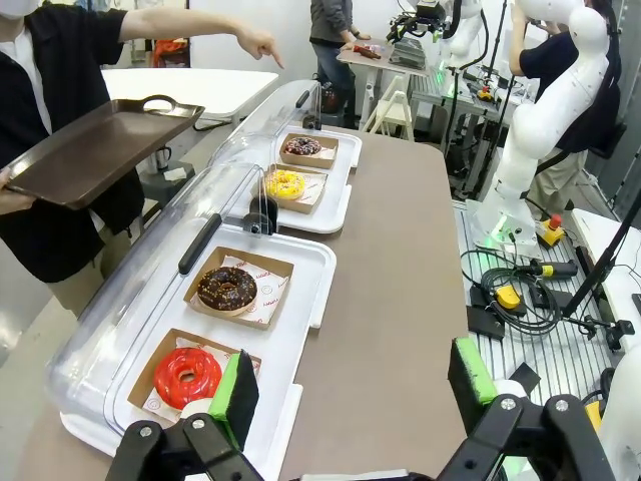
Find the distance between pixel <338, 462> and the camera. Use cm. 39.9
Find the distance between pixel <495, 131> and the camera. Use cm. 215.2
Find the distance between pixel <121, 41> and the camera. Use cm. 62.4
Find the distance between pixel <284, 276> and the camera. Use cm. 60.1
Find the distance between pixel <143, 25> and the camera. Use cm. 62.0
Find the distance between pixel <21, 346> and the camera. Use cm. 128.3
